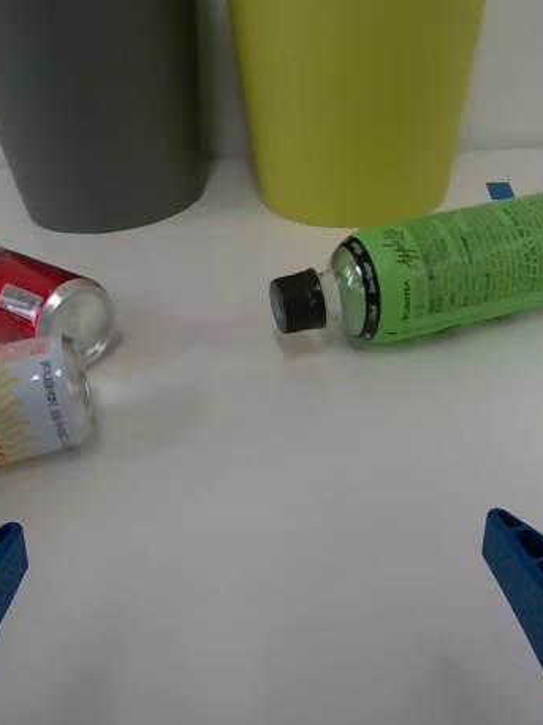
**Question:** How far away does the green bottle at (486, 261) sit from the point where this was shot?
**Answer:** 32 cm

**Question:** For the log: distance between pixel (410, 318) and the green bottle at (486, 261)?
**Answer:** 5 cm

**Question:** How far off is the red can at (24, 298) from whoever took this picture?
**Answer:** 32 cm

**Question:** Okay, how far behind pixel (206, 713) does pixel (91, 350) sit?
**Answer:** 14 cm

**Question:** Tell me whether pixel (206, 352) is closer to the camera than pixel (448, 67). (Y/N)
**Answer:** Y

**Question:** What's the length of the vector from the red can at (24, 298) to pixel (208, 564)?
**Answer:** 18 cm

**Question:** Less than 80 cm from the camera: is that where pixel (410, 318) is? (Y/N)
**Answer:** Y

